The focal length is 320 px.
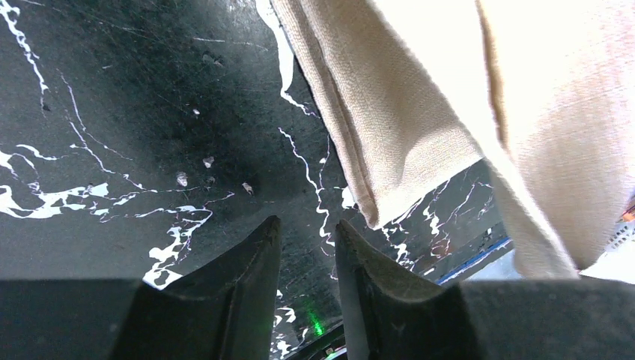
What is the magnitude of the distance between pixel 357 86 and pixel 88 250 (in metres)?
0.12

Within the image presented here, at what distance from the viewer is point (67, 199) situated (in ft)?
0.36

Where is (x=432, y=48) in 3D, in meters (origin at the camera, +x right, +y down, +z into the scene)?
(0.047, -0.052, 0.125)

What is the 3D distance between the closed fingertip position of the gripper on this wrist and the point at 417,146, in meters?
0.07

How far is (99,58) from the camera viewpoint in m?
0.09

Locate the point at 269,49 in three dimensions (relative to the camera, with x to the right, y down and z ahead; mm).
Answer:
(-14, -44, 106)

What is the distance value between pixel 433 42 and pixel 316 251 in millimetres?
136

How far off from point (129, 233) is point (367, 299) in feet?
0.35

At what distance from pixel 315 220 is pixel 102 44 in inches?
5.06

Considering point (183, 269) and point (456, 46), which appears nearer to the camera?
point (456, 46)

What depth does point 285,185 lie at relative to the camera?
0.503 feet

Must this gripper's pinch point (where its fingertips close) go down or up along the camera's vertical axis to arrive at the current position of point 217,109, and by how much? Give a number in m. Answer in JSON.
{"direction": "up", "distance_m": 0.043}

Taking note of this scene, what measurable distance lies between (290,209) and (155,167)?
0.07 meters

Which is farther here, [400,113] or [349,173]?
[349,173]

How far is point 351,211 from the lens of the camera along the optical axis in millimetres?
194

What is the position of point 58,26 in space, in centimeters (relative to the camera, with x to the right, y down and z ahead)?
(-6.2, -3.8, 7.8)

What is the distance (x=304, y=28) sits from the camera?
0.347 feet

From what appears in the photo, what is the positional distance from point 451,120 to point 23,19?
15.8cm

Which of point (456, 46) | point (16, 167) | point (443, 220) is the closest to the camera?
point (16, 167)

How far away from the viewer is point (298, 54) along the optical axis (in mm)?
111

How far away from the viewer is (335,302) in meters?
0.28

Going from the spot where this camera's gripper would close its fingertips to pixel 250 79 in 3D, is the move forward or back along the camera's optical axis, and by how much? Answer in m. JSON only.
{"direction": "back", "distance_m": 0.040}

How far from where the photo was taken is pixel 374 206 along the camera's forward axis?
180 mm

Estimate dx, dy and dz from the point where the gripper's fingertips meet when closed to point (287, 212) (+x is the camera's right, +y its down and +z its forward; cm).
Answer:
(-1.0, -0.3, 1.8)

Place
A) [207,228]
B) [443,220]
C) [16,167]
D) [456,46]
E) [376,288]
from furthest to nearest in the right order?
[443,220] → [207,228] → [456,46] → [16,167] → [376,288]

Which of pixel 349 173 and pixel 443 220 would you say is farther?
pixel 443 220

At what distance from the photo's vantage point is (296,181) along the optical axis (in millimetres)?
154
